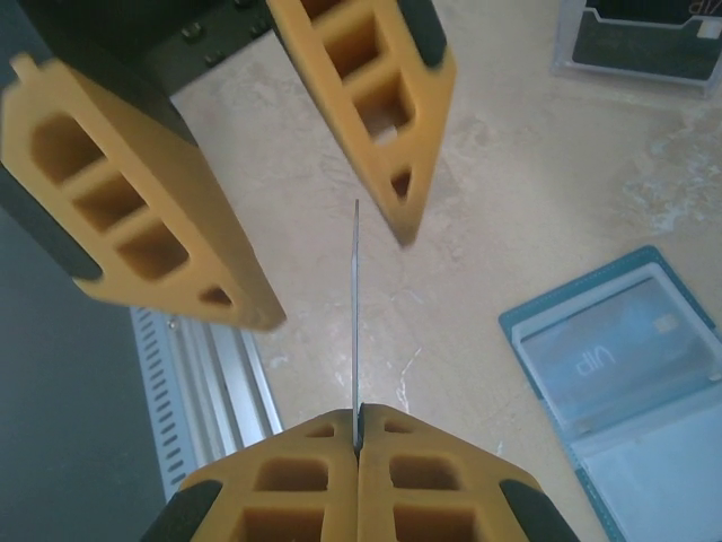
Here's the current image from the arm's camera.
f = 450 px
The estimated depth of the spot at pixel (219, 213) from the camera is 106 millimetres.
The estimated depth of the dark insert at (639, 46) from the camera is 290 millimetres.
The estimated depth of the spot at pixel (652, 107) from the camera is 300 millimetres.
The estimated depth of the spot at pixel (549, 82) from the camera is 338 millimetres.
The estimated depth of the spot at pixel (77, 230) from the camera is 82 millimetres.
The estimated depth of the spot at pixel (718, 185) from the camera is 269 millimetres.
